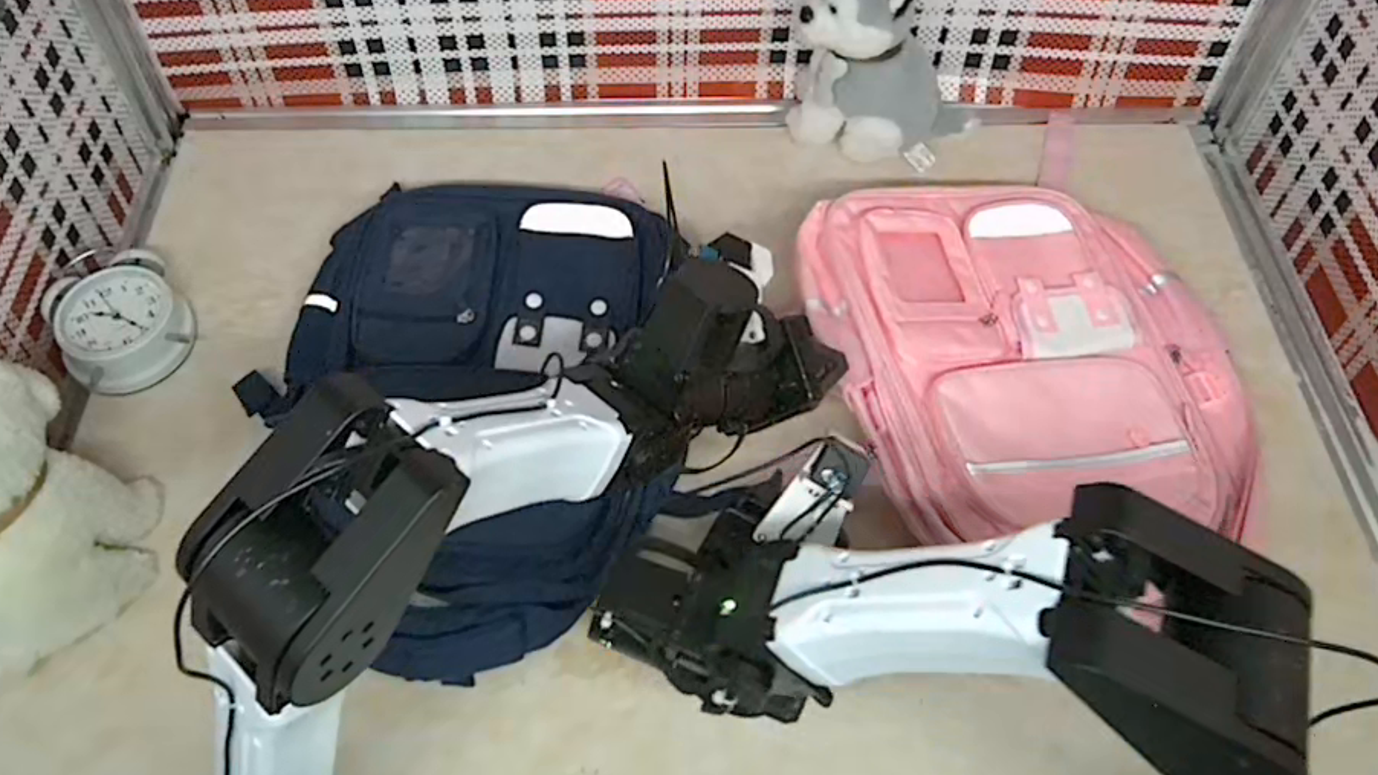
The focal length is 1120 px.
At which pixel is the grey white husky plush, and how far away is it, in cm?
(863, 66), 111.5 cm
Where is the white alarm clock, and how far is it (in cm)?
(126, 327), 101.2 cm
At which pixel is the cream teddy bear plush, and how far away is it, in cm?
(37, 552), 81.4 cm
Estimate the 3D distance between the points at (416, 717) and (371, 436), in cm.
39.4
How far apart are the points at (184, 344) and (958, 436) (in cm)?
69.1
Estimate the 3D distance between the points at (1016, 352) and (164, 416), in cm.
76.6
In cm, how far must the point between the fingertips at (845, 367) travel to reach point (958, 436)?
10.3
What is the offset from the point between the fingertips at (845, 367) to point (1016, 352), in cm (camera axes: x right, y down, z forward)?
15.9, -0.5, 6.5
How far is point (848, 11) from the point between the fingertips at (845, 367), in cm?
37.2
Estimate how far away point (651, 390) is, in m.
0.747
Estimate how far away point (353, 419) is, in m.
0.533
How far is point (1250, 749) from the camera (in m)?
0.456
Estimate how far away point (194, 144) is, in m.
1.236
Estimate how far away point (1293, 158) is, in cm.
116.2
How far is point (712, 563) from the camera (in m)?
0.797
